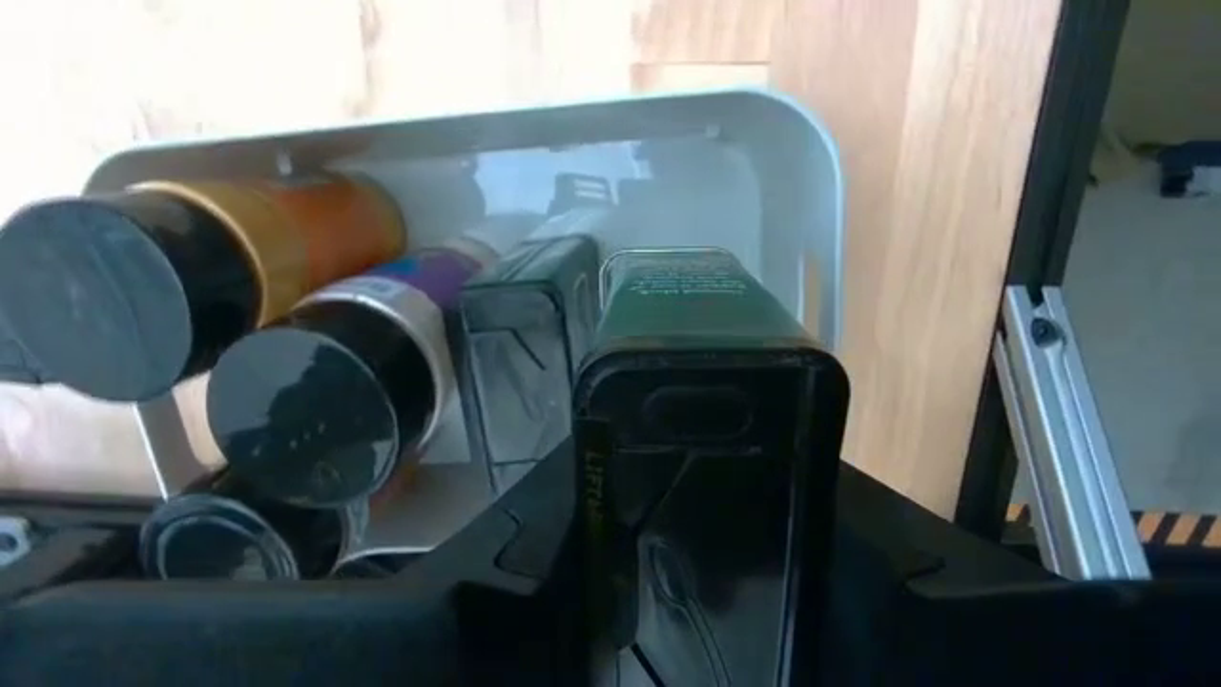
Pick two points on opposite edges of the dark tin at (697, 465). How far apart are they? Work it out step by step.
Actual span ≈ 3.0 cm
Opposite edges: (579, 451), (833, 483)
Apparent span = √((833 − 579)² + (483 − 451)²) = 256 px
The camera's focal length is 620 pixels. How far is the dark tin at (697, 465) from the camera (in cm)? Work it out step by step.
Distance from the camera = focal length × actual span ÷ apparent span = 620 × 3.0 ÷ 256 = 7.3 cm
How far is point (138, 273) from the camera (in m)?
0.124
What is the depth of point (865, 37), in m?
0.200
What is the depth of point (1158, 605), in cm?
3.4
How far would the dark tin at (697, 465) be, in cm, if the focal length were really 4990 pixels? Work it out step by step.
Distance from the camera = focal length × actual span ÷ apparent span = 4990 × 3.0 ÷ 256 = 58.5 cm
